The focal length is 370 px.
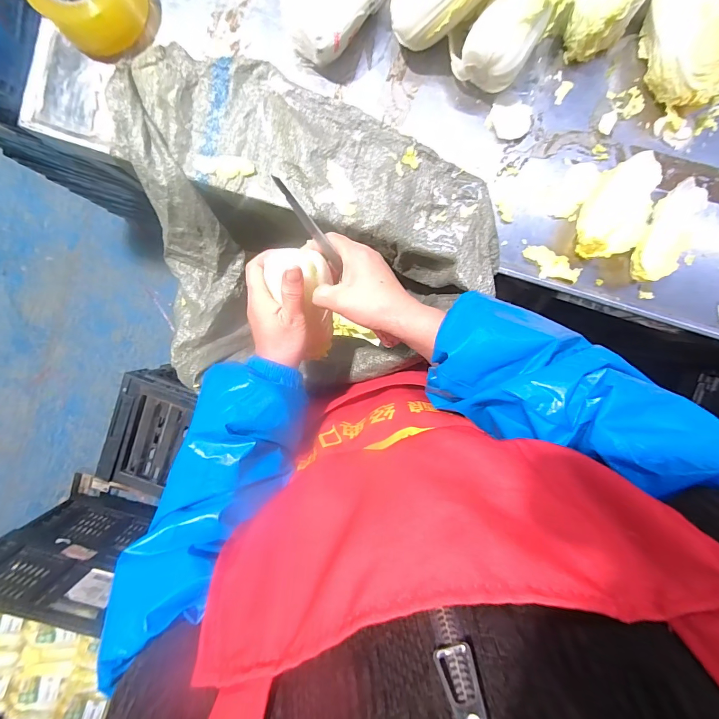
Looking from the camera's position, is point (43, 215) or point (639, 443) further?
point (43, 215)

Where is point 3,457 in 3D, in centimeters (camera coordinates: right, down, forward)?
(-125.8, 34.7, 131.5)

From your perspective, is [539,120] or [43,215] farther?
[43,215]

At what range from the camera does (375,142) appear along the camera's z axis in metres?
0.460

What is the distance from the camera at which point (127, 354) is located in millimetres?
1240

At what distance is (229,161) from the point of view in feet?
1.513

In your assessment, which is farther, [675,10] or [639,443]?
[675,10]

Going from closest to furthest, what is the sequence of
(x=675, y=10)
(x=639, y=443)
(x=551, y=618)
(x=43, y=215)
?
(x=551, y=618), (x=639, y=443), (x=675, y=10), (x=43, y=215)

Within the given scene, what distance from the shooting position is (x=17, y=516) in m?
1.318

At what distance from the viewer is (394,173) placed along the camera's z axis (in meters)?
0.460

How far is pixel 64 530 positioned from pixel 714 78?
1582 millimetres

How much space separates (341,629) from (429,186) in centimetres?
46.3

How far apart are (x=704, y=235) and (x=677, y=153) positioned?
0.347 ft

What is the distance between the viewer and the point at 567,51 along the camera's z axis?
1.422ft

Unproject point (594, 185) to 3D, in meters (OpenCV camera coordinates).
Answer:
(0.290, -0.214, 0.459)

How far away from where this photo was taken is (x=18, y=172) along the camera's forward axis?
46.04 inches

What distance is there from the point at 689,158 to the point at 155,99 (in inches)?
25.92

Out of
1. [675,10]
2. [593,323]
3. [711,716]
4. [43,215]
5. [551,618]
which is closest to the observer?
[711,716]

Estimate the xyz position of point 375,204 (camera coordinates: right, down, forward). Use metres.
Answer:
(0.020, -0.193, 0.464)

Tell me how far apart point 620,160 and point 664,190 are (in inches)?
2.43

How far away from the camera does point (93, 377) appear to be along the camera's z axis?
126.0cm

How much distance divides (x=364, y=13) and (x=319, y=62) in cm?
6.6

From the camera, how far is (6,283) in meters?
1.206
